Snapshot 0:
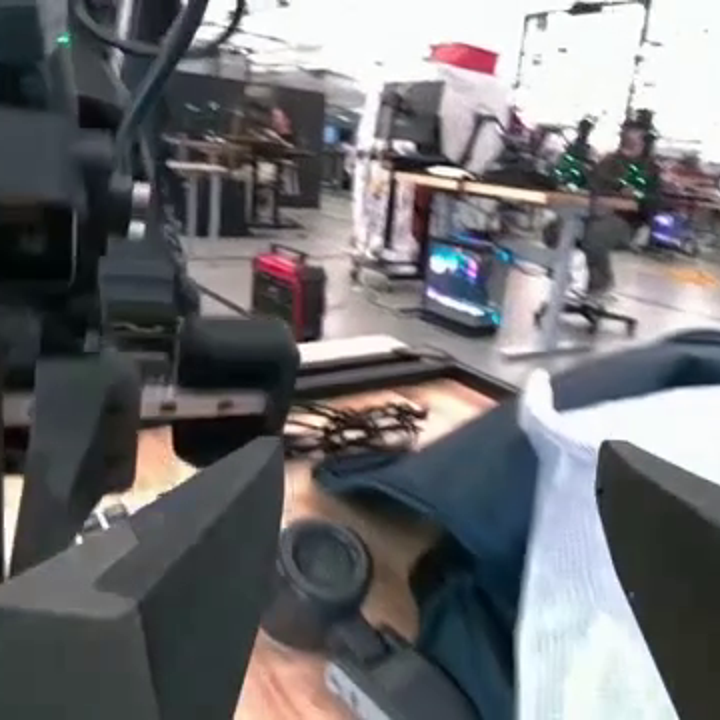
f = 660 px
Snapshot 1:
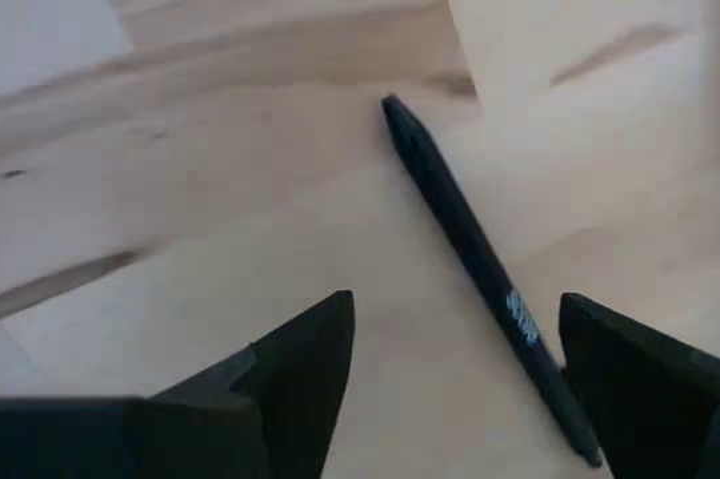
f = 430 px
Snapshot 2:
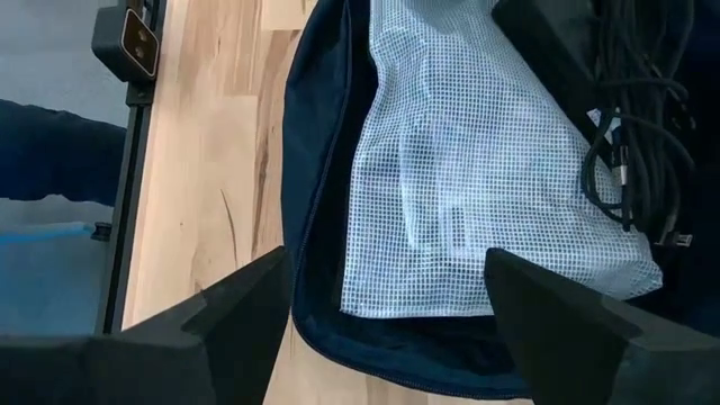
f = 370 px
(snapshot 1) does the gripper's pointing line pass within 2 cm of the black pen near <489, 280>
Yes.
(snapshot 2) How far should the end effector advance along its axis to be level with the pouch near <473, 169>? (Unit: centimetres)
14 cm from the fingertips.
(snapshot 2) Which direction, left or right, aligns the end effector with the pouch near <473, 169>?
Confirmed: right.
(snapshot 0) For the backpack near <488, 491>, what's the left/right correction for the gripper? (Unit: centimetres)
Approximately 4 cm to the right.
